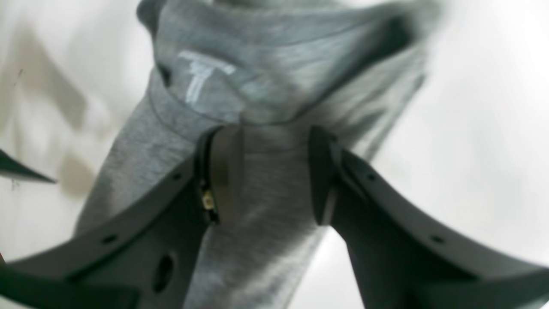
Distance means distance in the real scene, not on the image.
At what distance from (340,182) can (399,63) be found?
8.4 cm

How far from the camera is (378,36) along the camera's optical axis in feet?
0.416

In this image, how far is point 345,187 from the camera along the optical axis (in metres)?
0.082

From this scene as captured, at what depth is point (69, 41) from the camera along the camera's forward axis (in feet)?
0.723

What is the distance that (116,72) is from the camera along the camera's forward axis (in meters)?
0.201

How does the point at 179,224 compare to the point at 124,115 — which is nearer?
the point at 179,224

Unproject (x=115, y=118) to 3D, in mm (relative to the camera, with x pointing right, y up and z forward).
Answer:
(-134, 30, 197)

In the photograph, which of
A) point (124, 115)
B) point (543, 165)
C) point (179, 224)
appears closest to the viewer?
point (179, 224)

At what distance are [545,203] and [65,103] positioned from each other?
35.6 centimetres

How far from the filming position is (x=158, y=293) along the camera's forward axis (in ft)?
0.213

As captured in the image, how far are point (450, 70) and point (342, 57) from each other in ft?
0.205

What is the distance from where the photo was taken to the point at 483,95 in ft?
0.419

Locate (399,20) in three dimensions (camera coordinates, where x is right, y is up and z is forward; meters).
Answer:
(0.068, 0.072, 0.126)

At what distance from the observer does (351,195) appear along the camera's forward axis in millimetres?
78

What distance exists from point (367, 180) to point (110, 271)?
72mm

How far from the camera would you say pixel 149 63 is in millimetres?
192

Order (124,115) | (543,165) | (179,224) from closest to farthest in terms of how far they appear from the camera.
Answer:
(179,224)
(543,165)
(124,115)

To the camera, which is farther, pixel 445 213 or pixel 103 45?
pixel 103 45

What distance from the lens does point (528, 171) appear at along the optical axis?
0.121 meters

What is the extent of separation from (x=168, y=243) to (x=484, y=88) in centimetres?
17.0

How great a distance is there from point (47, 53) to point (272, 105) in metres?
0.251

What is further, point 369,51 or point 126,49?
point 126,49

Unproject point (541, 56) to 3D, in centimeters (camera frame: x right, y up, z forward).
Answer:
(14.1, 5.2, 12.1)
